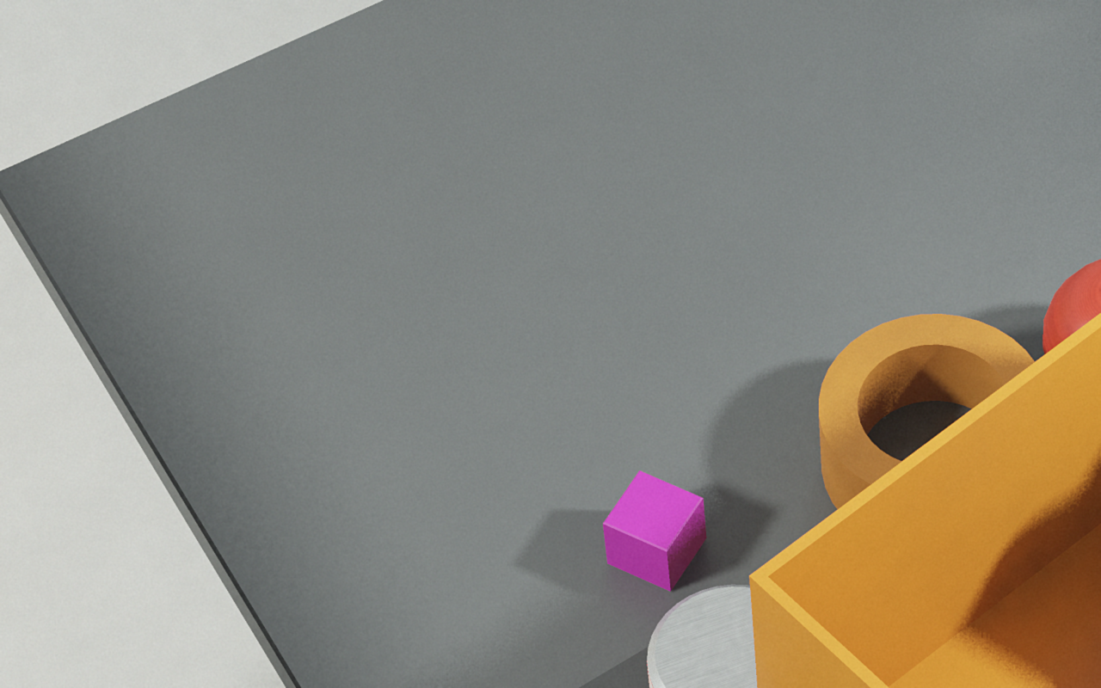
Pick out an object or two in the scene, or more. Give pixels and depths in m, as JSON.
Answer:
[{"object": "block", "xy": [655, 531], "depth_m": 2.363}]

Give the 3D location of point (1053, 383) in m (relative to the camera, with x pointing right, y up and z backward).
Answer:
(0.238, -0.019, -2.253)

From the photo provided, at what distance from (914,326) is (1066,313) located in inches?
3.07

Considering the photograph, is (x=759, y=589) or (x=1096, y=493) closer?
(x=759, y=589)

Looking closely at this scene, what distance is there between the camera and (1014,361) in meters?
2.393

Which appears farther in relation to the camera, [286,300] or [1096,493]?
[286,300]

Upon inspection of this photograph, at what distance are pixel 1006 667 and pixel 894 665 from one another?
5.8 cm

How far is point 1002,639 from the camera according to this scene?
2.347m

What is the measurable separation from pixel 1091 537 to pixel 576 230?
0.336 m

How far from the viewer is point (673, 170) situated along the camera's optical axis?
254.8 cm

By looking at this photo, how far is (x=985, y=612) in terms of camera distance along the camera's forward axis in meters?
2.357

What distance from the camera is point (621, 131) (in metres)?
2.567

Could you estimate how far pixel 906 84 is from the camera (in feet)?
8.438

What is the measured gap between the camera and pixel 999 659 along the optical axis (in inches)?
92.13

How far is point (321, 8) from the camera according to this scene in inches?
145.41

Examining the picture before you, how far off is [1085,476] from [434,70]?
472 mm

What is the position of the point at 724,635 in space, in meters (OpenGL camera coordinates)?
(0.085, -0.142, -2.322)

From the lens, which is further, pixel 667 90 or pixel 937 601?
pixel 667 90
